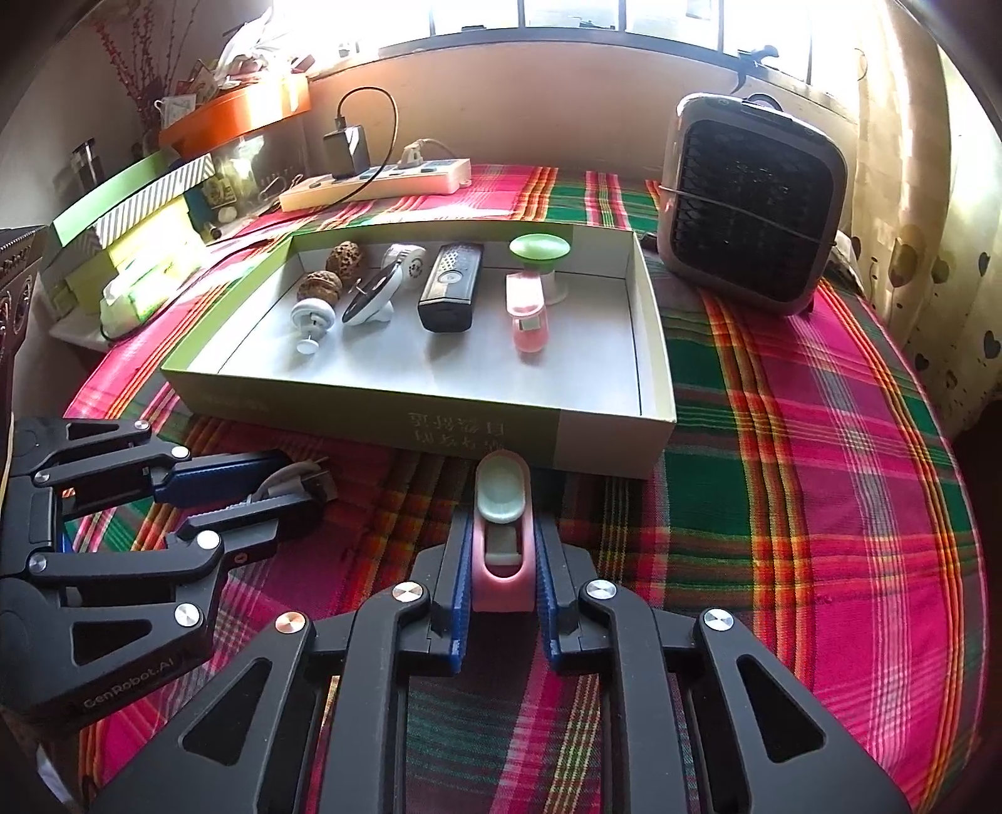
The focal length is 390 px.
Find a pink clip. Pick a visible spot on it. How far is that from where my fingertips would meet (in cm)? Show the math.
Where the fingertips would meet: pixel (501, 526), depth ≈ 12.9 cm
Pink clip: pixel (506, 580), depth ≈ 9.7 cm
Forward = object depth - fingertip depth = 9.7 - 12.9 = -3.2 cm
Right of the fingertips ≈ 0.1 cm
Down from the fingertips ≈ 0.7 cm
Total distance = √(forward² + right² + down²) = √((-3.2)² + 0.1² + 0.7²) = 3.3 cm
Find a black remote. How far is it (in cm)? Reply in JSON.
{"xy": [450, 289], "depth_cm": 18.2}
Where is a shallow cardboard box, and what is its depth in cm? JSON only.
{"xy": [565, 391], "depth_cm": 16.5}
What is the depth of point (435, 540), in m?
0.126
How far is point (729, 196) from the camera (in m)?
0.163
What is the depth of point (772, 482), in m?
0.130
